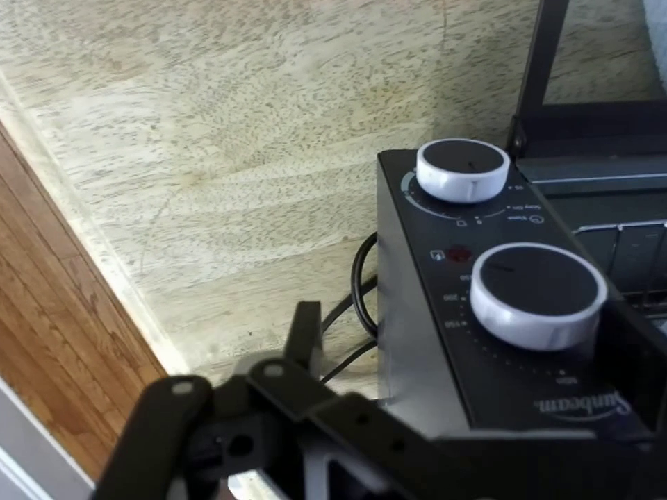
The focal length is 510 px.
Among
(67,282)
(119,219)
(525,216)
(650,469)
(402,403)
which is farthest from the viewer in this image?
(67,282)

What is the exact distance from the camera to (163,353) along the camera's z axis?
35.8 centimetres

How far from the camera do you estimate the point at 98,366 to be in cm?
144.5

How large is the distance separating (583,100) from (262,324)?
0.247 metres

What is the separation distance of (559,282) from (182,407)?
119 millimetres

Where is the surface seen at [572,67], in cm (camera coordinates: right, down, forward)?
(13.5, -10.3, 28.1)

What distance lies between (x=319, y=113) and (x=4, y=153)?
1111 mm

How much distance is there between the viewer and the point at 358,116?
28.7cm

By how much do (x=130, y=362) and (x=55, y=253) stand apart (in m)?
0.371

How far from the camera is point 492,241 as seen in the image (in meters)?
0.207

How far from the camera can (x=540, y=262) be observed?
0.169 metres

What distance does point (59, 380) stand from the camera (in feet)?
4.775

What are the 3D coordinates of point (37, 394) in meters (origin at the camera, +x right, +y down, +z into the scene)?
(-0.824, 0.405, 1.472)

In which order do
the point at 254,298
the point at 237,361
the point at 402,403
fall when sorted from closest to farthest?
1. the point at 402,403
2. the point at 254,298
3. the point at 237,361

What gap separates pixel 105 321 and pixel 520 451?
1.440m

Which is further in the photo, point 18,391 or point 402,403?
point 18,391

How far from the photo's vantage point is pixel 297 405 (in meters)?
0.102

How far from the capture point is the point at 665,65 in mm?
274

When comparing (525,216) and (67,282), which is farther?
(67,282)

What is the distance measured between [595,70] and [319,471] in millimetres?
280

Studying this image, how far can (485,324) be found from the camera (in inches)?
6.37

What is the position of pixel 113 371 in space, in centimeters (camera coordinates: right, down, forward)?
(-61.2, 34.1, 146.2)

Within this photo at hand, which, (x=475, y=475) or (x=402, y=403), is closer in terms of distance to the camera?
(x=475, y=475)
